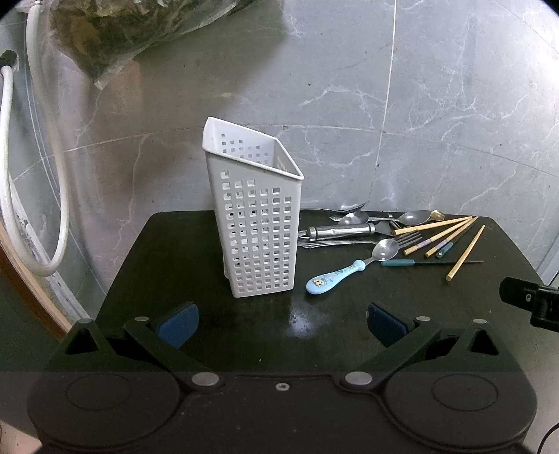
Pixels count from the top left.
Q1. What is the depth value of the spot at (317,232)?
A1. 0.344 m.

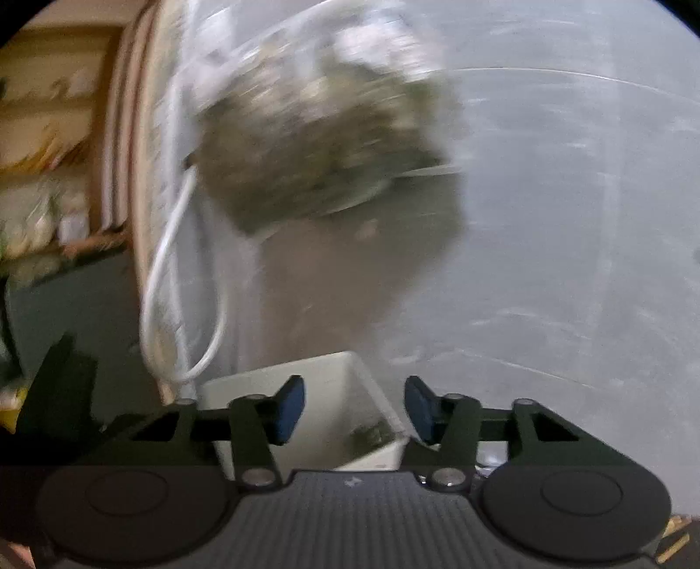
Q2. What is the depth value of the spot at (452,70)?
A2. 0.266 m.

